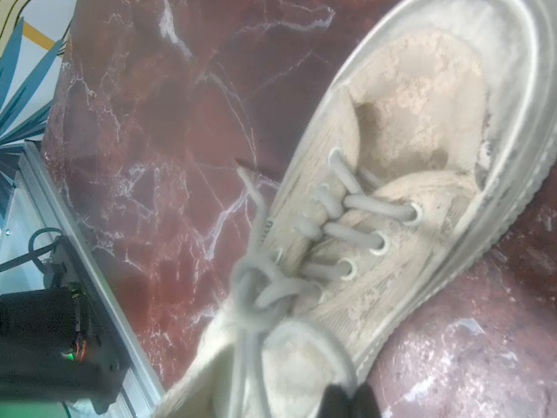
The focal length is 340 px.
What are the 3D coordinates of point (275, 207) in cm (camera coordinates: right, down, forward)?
(0.0, -0.1, 16.4)

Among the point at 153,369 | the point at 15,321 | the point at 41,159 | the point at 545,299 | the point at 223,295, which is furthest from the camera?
the point at 41,159

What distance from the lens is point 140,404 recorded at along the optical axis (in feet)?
1.121

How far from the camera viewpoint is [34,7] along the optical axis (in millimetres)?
521

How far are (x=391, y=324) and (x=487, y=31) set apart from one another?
10.5 cm

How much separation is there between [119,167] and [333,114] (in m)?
0.307

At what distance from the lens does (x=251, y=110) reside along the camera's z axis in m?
0.253

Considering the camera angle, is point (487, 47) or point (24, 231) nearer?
point (487, 47)

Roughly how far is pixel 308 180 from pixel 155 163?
22.7 centimetres

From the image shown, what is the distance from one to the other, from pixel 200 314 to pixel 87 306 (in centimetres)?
17.5

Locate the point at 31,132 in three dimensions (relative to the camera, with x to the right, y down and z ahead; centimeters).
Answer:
(-36.4, -10.9, 60.1)

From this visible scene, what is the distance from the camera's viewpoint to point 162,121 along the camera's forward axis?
33.6cm

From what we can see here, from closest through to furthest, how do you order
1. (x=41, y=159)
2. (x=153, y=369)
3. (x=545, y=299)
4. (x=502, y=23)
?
(x=502, y=23), (x=545, y=299), (x=153, y=369), (x=41, y=159)

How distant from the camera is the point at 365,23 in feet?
0.619

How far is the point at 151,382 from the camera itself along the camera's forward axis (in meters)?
0.331

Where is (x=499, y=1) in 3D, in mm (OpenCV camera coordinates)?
(71, -63, 97)

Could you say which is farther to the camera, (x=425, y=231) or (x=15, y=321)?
(x=15, y=321)

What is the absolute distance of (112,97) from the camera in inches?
15.99

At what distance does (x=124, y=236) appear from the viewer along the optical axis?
0.379 meters

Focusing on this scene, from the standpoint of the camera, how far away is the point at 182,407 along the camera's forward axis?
166 millimetres

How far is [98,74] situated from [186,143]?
0.198 m

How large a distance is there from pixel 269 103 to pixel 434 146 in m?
0.139
